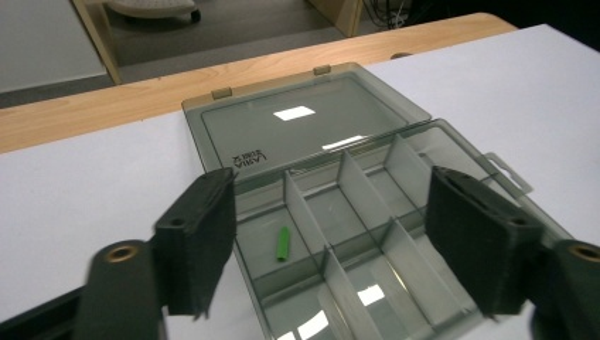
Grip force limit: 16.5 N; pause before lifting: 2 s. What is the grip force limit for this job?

16.5 N

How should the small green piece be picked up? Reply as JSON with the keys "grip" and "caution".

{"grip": "Pinch it gently across its narrow sides", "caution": "Avoid knocking the compartment walls on the way in or out"}

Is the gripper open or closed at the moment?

It is open.

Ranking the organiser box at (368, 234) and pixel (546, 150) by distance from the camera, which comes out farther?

Pixel (546, 150) is the more distant one.

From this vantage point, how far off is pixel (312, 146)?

Close to 27.2 centimeters.

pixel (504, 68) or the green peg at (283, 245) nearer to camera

The green peg at (283, 245), by the look of it.

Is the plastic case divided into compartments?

Yes, it is.

